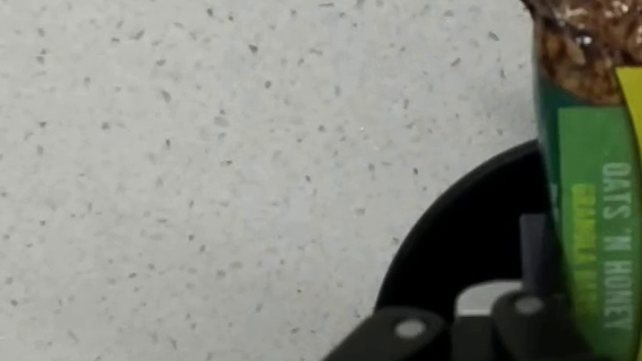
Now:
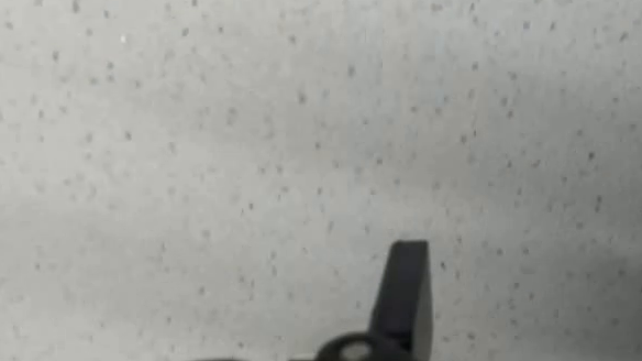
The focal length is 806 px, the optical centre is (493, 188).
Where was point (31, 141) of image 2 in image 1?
out of view
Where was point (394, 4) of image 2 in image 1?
out of view
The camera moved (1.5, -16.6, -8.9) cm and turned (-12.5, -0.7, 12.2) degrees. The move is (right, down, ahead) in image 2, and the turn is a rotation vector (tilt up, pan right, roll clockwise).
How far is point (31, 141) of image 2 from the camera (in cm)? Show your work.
Same point in image 1: out of view, so can't triangulate
Depth by eye ≈ 29.0 cm
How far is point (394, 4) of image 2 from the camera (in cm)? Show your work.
Same point in image 1: out of view, so can't triangulate
Depth by eye ≈ 26.5 cm
